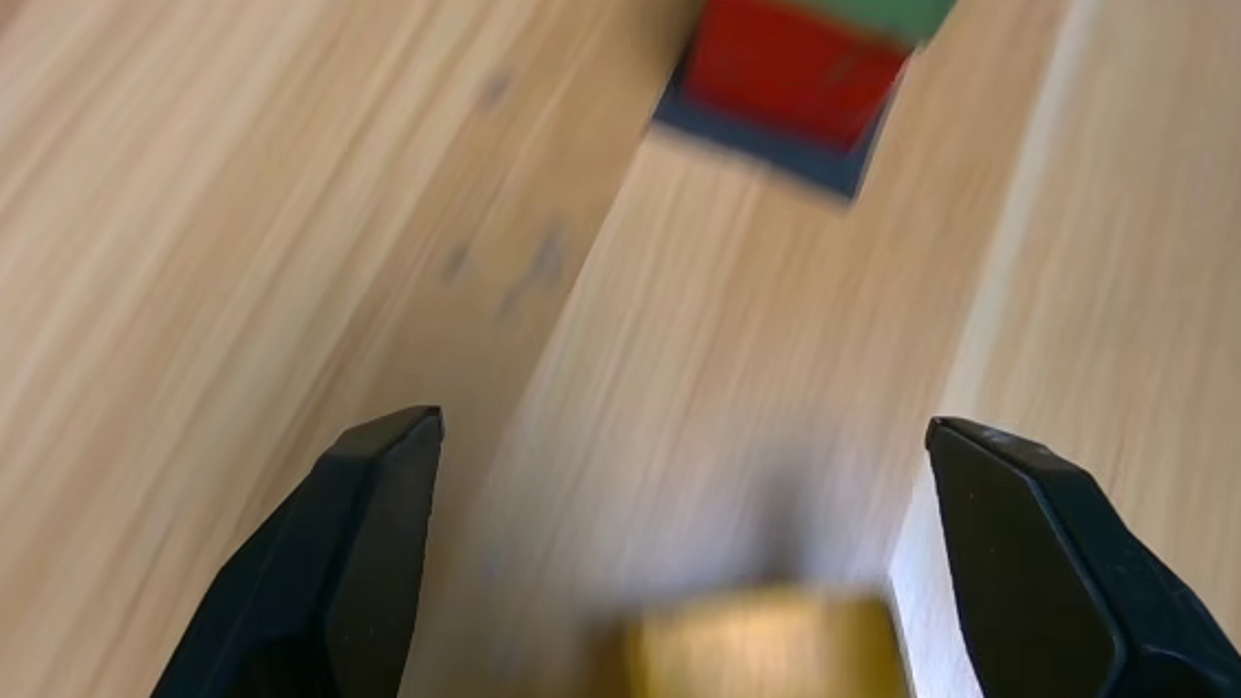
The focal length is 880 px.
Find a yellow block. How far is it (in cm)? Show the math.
Pixel: (741, 672)
Edge pixels: (632, 694), (903, 672)
Size in the image = √((903 − 632)² + (694 − 672)²) = 272 px
Actual size ≈ 3.9 cm
Depth = focal length × actual size ÷ size in the image = 880 × 3.9 ÷ 272 = 12.6 cm
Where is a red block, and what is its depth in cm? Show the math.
Pixel: (779, 67)
Edge pixels: (699, 28), (878, 109)
Size in the image = √((878 − 699)² + (109 − 28)²) = 196 px
Actual size ≈ 3.9 cm
Depth = focal length × actual size ÷ size in the image = 880 × 3.9 ÷ 196 = 17.5 cm
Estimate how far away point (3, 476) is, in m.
0.160
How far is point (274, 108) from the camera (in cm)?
18.5
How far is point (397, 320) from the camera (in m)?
0.174
